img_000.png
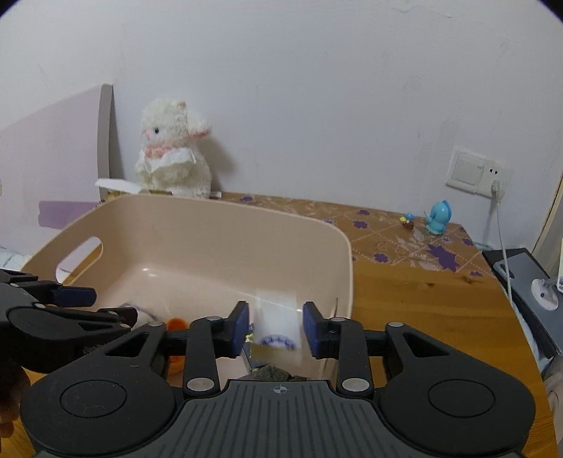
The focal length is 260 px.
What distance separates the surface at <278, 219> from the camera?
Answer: The surface at <278, 219> lies at roughly 265 millimeters from the camera.
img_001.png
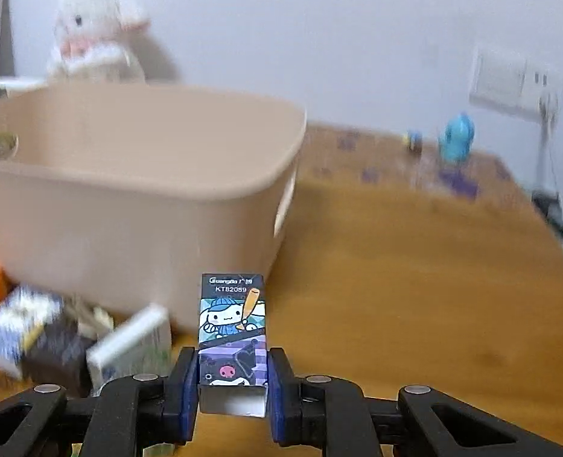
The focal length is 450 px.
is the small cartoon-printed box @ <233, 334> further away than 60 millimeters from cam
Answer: yes
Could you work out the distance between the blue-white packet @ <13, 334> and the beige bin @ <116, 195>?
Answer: In the real scene, the blue-white packet @ <13, 334> and the beige bin @ <116, 195> are separated by 124 millimeters, point to point.
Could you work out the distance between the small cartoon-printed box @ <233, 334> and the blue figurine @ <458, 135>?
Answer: Going straight from the small cartoon-printed box @ <233, 334> to the blue figurine @ <458, 135> covers 590 millimeters.
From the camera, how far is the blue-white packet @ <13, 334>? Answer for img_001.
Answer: From the lens, the blue-white packet @ <13, 334> is about 255 millimeters away.
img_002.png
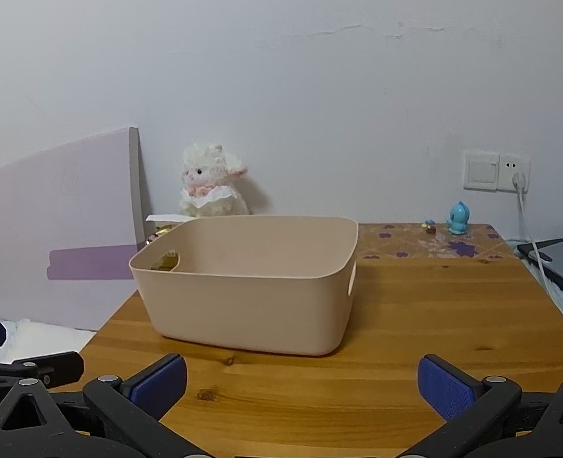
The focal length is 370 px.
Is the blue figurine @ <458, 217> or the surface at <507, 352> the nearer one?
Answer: Comparing how far the blue figurine @ <458, 217> and the surface at <507, 352> are from the camera, the nearer is the surface at <507, 352>.
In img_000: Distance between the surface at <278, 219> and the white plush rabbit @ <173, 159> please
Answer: From the surface at <278, 219> to the white plush rabbit @ <173, 159> it is 282 millimeters.
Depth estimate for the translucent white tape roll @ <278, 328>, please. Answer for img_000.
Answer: The translucent white tape roll @ <278, 328> has a depth from the camera of 283 millimeters.
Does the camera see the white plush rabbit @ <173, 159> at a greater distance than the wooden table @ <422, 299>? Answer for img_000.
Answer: yes
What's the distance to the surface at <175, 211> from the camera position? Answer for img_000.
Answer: The range from the camera to the surface at <175, 211> is 294 millimeters.
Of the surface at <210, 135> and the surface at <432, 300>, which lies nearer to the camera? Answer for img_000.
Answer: From the camera's viewpoint, the closer of the surface at <210, 135> and the surface at <432, 300> is the surface at <432, 300>.
